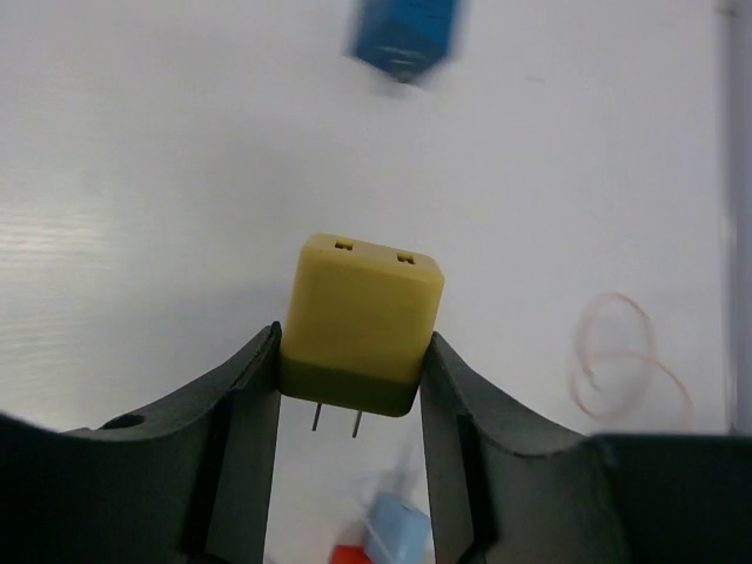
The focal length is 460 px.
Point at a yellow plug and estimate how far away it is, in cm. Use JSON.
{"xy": [367, 300], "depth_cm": 12.2}
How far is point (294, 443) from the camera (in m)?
0.330
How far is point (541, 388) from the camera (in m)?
0.458
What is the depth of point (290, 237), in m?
0.331
